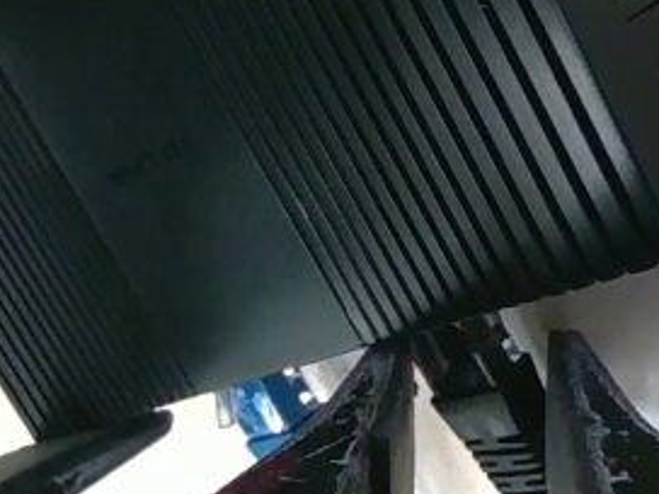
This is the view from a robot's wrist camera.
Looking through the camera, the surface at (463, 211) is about 11.4 cm away.
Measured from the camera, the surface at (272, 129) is 12.8 cm away.
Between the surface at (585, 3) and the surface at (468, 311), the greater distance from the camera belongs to the surface at (468, 311).
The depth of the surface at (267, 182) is 13.3 cm.
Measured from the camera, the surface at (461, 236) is 11.7 cm away.
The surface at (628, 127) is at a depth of 9.9 cm.
